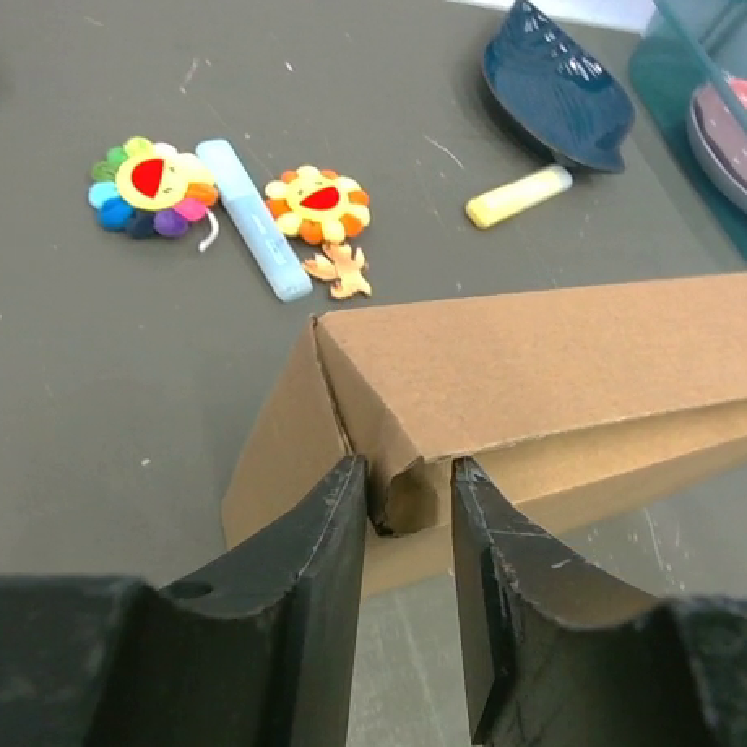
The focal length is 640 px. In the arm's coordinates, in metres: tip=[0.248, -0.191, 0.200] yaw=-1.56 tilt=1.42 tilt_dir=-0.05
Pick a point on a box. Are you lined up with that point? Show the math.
Box: pixel (596, 398)
Where the gripper would land if lowered straight down: (405, 472)
Error right in the image ~ 0.049 m
Error up in the image ~ 0.024 m
Image right, in the arm's axes = (cos(yaw), sin(yaw)) = (cos(-1.56), sin(-1.56)) = (0.011, -1.000)
Image up, in the arm's axes = (-sin(yaw), cos(yaw)) = (1.000, 0.011)
Move = error right * image right + error up * image up = 0.049 * (0.011, -1.000) + 0.024 * (1.000, 0.011) = (0.025, -0.049) m
Target = tip + move = (0.248, -0.191) + (0.025, -0.049) = (0.273, -0.240) m
Length of the move = sqrt(0.025**2 + (-0.049)**2) = 0.055 m
Lined up (within 0.02 m)? 0.055 >= 0.02, so no
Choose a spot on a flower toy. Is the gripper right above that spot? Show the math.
Flower toy: pixel (150, 190)
Where the gripper would land if lowered straight down: (405, 472)
Error right in the image ~ -0.097 m
Error up in the image ~ 0.227 m
Image right, in the arm's axes = (cos(yaw), sin(yaw)) = (cos(-1.56), sin(-1.56)) = (0.011, -1.000)
Image up, in the arm's axes = (-sin(yaw), cos(yaw)) = (1.000, 0.011)
Move = error right * image right + error up * image up = -0.097 * (0.011, -1.000) + 0.227 * (1.000, 0.011) = (0.226, 0.099) m
Target = tip + move = (0.248, -0.191) + (0.226, 0.099) = (0.474, -0.092) m
Length of the move = sqrt(0.226**2 + 0.099**2) = 0.247 m
Lined up (within 0.02 m)? 0.247 >= 0.02, so no
